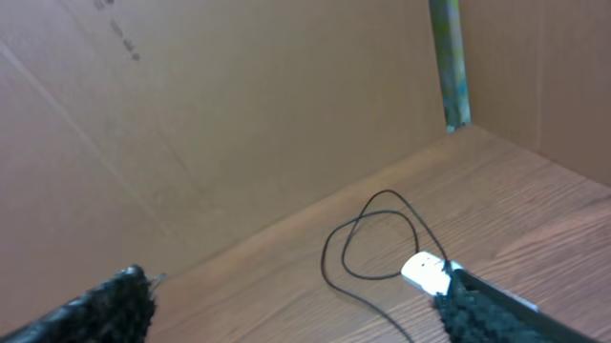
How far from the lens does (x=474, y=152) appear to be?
77.6 centimetres

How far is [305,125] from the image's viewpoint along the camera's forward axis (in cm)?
76.5

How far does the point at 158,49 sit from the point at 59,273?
2.041 feet

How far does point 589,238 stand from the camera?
51.3cm

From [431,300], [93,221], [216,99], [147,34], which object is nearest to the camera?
[431,300]

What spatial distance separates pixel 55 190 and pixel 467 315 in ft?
2.79

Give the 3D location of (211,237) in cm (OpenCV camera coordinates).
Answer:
(-24.8, 18.5, 84.3)

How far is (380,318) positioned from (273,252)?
32.6 centimetres

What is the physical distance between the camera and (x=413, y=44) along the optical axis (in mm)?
738

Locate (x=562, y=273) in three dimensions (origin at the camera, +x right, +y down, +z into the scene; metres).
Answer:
(0.414, 0.166, 0.488)

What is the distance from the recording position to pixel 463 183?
2.343ft

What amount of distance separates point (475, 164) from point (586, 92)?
0.26 m

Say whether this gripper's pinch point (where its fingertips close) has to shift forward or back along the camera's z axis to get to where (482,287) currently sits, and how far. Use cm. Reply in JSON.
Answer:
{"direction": "back", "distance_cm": 1.7}

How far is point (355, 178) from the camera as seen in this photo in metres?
0.88

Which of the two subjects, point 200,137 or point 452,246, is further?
point 200,137

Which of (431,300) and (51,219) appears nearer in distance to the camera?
(431,300)

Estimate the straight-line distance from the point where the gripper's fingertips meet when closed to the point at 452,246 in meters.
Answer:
0.60

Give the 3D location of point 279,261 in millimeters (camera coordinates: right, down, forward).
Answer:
(-57, 224, 757)

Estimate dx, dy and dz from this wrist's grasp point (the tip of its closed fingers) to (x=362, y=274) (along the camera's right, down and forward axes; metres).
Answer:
(0.123, 0.181, 0.540)

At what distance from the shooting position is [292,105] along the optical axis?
0.73m

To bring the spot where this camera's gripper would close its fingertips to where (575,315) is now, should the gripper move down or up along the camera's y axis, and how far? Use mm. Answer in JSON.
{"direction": "down", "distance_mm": 175}

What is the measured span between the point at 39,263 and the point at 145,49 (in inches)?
23.34

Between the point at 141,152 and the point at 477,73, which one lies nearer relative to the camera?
the point at 141,152

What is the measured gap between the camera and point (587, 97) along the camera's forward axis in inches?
20.84

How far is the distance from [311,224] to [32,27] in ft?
2.28

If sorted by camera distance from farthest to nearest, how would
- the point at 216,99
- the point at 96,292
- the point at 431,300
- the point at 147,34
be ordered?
the point at 216,99, the point at 147,34, the point at 431,300, the point at 96,292

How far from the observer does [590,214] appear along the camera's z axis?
54.3 centimetres
